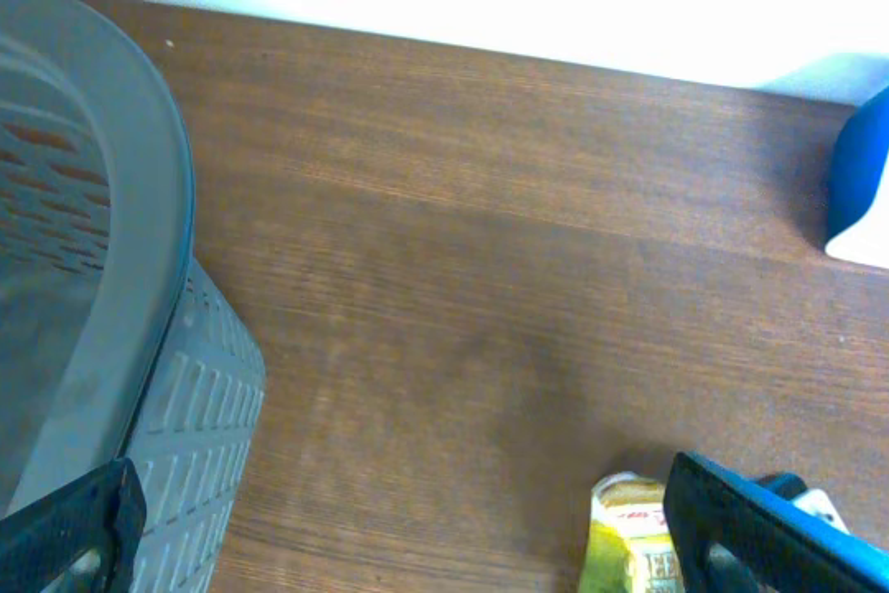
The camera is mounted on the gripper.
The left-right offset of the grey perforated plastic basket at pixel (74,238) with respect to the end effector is 20.1 centimeters to the left.
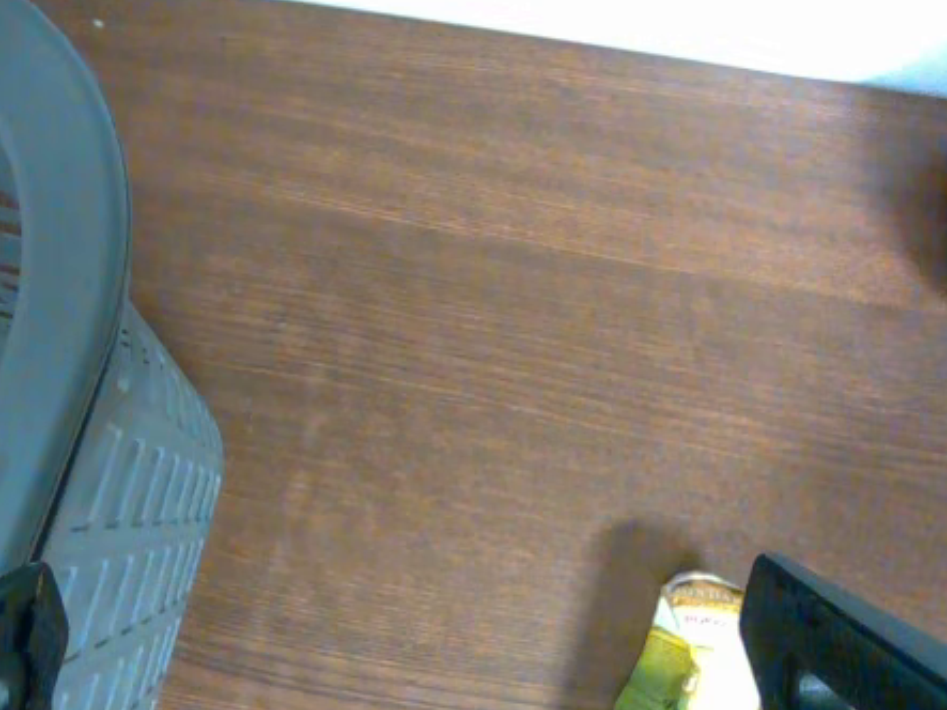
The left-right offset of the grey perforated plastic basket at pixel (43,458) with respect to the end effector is 6.3 centimeters to the left.
